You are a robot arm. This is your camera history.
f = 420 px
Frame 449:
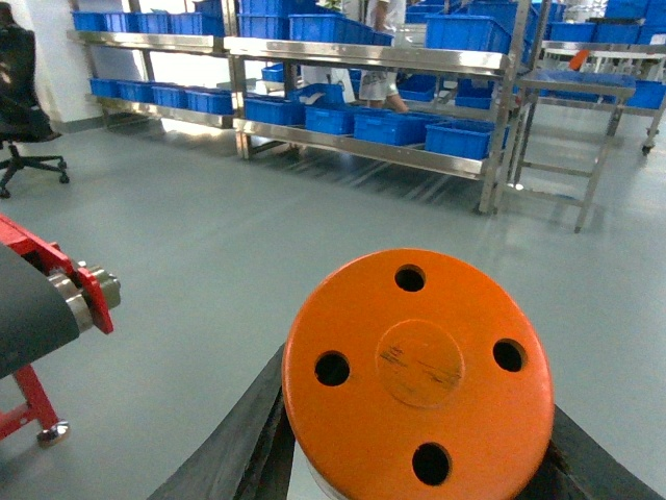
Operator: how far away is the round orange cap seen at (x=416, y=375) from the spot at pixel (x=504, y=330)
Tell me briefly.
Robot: The distance is about 1.7cm.
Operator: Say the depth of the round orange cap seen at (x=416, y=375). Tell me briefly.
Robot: 6.7cm from the camera.
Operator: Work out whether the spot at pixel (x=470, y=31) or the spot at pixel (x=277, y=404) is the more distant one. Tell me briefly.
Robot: The more distant is the spot at pixel (x=470, y=31).
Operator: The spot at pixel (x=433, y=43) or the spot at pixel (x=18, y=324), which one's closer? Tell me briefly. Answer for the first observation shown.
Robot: The spot at pixel (x=18, y=324) is closer.
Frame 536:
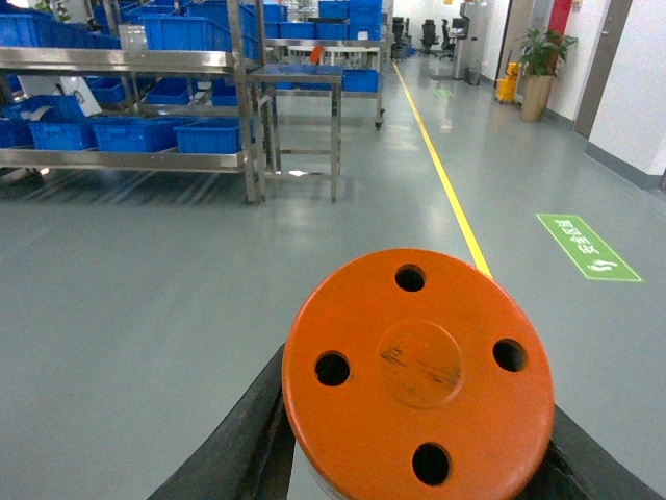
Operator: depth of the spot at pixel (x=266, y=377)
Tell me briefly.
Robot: It's roughly 7.3cm from the lens.
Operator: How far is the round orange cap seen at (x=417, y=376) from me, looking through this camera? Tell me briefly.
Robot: Roughly 6.6cm.
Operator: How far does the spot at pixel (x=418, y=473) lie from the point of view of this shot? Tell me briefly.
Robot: 6.4cm.
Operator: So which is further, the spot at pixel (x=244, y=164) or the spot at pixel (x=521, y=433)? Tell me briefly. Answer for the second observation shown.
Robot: It's the spot at pixel (x=244, y=164).
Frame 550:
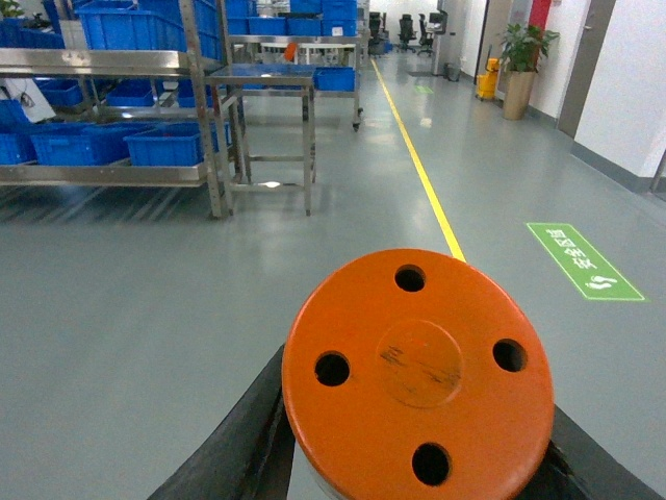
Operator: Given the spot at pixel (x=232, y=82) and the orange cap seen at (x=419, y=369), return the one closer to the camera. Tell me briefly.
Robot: It looks like the orange cap seen at (x=419, y=369) is nearer.
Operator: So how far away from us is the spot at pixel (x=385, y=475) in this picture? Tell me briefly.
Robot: It's 6.1cm away.
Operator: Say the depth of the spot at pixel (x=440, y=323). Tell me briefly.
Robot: Roughly 6.9cm.
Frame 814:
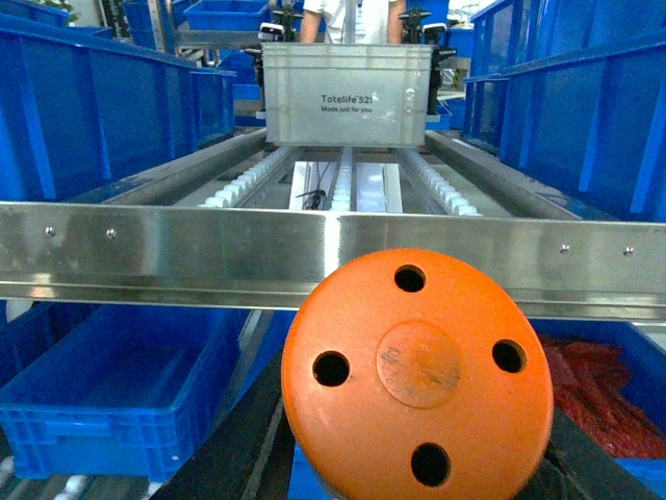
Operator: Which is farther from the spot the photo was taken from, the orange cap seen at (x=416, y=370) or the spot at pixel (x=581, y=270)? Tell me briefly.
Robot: The spot at pixel (x=581, y=270) is further away.
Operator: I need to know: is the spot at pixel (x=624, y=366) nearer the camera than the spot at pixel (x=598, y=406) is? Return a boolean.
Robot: false
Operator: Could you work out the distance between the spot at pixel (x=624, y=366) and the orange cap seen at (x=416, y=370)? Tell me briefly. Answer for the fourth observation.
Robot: Close to 110.2cm.
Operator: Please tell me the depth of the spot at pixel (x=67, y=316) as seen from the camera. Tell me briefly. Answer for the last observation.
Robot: Its depth is about 109.3cm.
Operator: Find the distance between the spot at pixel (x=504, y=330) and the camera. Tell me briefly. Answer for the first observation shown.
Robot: It's about 6.9cm away.
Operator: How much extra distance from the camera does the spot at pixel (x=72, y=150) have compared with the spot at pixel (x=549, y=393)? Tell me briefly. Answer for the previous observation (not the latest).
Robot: My estimate is 209.7cm.
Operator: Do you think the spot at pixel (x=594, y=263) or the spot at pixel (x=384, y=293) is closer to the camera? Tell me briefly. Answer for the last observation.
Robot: The spot at pixel (x=384, y=293).
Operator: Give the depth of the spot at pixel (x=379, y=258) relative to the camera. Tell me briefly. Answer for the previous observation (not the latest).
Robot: 7.4cm, roughly.
